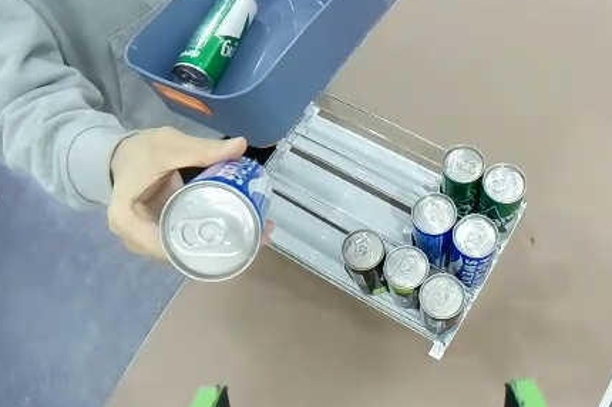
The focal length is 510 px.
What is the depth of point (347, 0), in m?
0.504
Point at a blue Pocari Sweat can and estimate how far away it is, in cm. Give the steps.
Position in the image: (434, 211)
Opposite edges: (413, 231), (451, 231)
Span in the image = 451 - 413 = 38 px
Physical span ≈ 4.3 cm
Depth = focal length · physical span / span in the image = 510 · 4.3 / 38 = 57.7 cm
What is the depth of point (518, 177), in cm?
58.1
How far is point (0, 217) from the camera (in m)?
1.918
